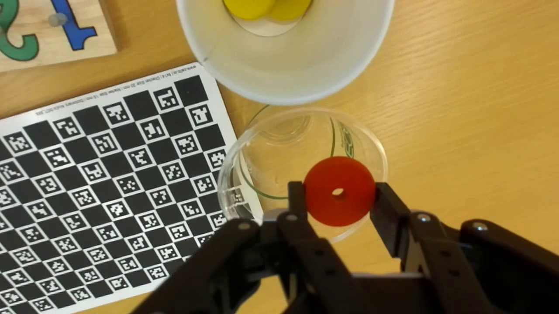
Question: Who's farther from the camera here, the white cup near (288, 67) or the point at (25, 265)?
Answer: point at (25, 265)

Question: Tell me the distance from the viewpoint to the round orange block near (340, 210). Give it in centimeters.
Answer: 16.6

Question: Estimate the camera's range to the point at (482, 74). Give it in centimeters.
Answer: 27.3

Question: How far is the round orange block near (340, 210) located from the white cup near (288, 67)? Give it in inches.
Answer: 3.3

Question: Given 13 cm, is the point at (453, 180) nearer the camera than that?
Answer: no

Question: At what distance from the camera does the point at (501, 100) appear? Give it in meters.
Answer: 0.287

